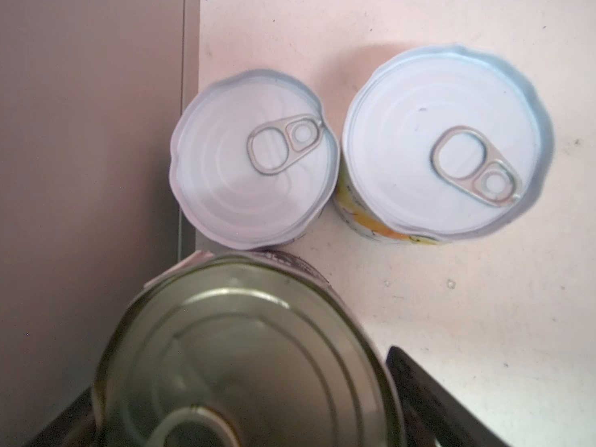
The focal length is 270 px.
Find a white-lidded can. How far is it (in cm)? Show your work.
Position in the image: (254, 146)
Endpoints: (218, 82), (288, 242)
Span in the image = sqrt((288 - 218)^2 + (242 - 82)^2) = 175 px
Actual span: about 7.5 cm
Distance from the camera = focal length * actual span / span in the image = 270 * 7.5 / 175 = 11.6 cm
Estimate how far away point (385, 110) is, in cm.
11.2
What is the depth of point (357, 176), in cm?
11.1
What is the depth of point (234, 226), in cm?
11.6
